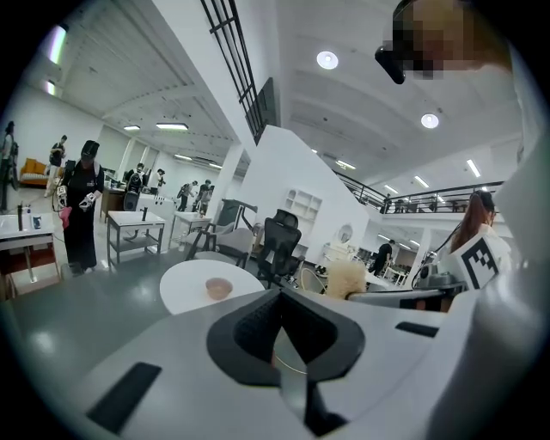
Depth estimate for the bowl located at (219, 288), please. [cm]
Close to 50.6 centimetres.
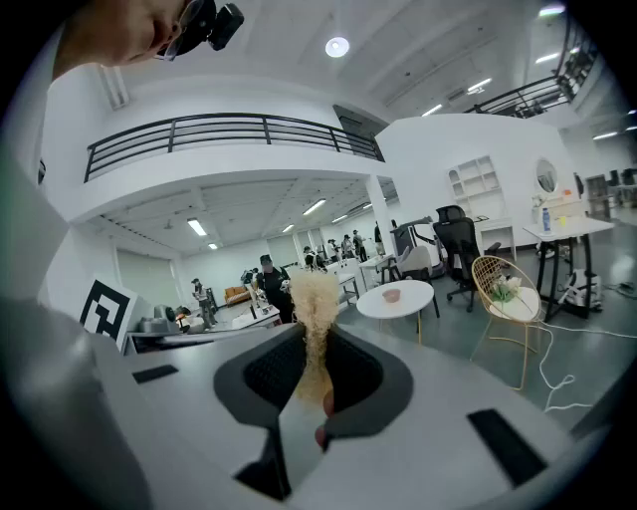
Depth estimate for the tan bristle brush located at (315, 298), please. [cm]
Close to 9.8 centimetres.
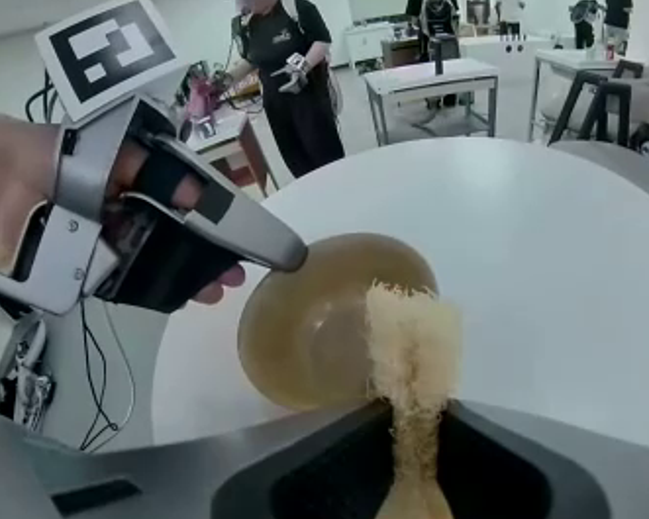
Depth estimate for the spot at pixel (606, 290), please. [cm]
Close to 14.9 centimetres.
